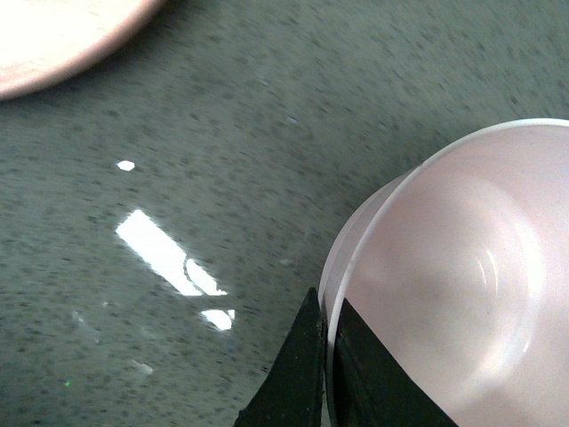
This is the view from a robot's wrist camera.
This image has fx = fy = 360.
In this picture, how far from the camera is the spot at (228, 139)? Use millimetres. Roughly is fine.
158
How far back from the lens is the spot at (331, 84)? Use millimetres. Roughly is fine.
161
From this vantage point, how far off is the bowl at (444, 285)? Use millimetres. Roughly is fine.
145
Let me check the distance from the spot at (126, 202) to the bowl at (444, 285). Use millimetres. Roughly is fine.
140
